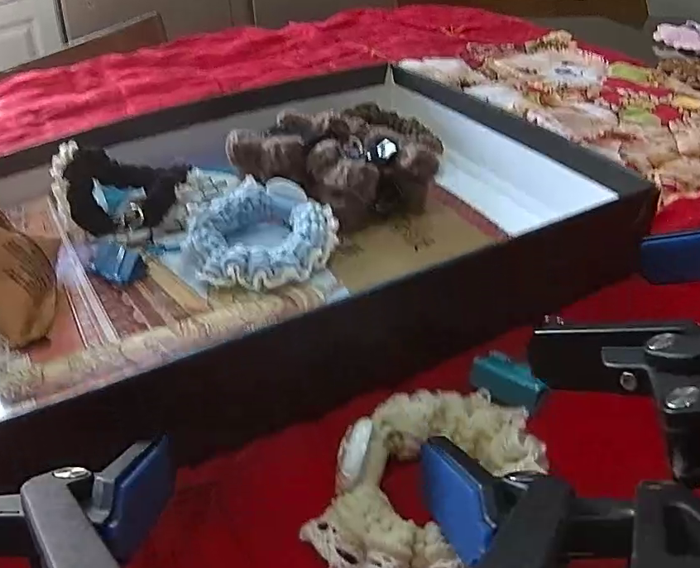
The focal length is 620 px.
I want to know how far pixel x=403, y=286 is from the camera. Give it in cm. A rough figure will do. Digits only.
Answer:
18
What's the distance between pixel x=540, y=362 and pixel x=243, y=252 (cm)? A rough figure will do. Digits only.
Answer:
12
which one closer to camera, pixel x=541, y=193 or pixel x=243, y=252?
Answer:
pixel x=243, y=252
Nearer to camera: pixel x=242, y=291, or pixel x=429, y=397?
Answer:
pixel x=429, y=397
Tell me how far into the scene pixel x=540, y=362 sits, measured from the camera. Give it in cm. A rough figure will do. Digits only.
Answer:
18
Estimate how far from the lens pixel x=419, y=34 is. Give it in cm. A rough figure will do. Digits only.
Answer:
60
